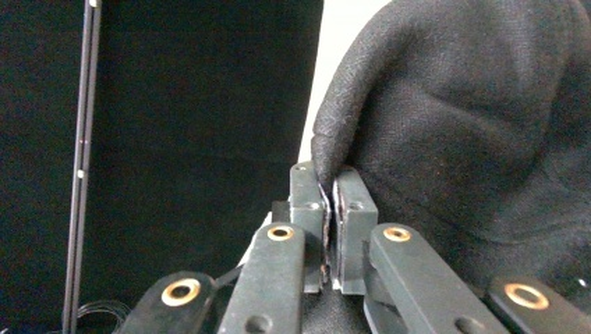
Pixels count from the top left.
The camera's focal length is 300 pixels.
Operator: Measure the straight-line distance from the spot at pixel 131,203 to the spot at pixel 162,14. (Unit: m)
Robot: Looks like 0.693 m.
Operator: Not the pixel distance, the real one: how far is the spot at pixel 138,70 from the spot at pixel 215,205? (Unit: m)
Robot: Approximately 0.605 m.
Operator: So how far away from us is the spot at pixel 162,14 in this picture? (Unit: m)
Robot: Roughly 1.018 m from the viewpoint.
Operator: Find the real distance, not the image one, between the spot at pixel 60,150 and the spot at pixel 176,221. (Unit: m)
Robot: I'd say 0.481 m.
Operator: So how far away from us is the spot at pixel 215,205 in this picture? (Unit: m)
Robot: Roughly 1.317 m.
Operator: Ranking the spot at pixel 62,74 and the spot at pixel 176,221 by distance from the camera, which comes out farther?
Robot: I'd go with the spot at pixel 176,221.
